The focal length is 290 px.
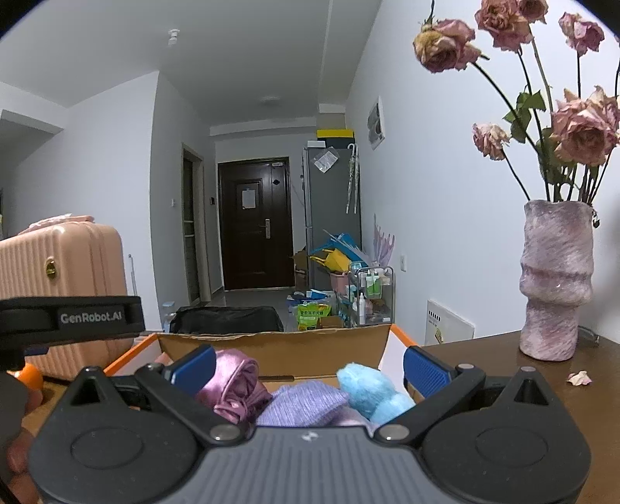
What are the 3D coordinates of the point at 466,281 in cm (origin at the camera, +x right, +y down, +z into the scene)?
(59.1, 0.7, 98.8)

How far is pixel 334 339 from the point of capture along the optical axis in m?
0.365

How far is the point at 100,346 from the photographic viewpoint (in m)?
0.324

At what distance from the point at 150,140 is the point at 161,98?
0.558 m

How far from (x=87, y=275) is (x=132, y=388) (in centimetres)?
34.1

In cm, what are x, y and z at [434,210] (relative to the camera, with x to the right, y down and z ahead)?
(57.0, -31.9, 122.1)

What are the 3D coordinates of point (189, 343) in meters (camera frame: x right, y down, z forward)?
(-0.165, 0.086, 0.361)

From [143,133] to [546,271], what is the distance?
3.004 metres

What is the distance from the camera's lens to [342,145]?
2774mm

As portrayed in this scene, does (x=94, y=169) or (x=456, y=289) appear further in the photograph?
(x=94, y=169)

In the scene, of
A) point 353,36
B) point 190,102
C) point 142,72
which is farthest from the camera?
point 190,102

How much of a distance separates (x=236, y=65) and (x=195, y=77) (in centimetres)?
48.7

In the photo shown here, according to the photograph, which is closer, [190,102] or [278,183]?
[190,102]

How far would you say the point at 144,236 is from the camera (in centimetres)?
232.9

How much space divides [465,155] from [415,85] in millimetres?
611

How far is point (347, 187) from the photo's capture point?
2.803m

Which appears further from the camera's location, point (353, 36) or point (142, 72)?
point (142, 72)

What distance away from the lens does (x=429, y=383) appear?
10.4cm

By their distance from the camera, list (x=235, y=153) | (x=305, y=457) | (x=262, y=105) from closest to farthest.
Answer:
(x=305, y=457) → (x=262, y=105) → (x=235, y=153)

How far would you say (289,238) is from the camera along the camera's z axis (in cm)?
461.6

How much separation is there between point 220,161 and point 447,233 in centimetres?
417.2

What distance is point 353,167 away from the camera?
8.992 feet

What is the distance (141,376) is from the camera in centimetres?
7.6
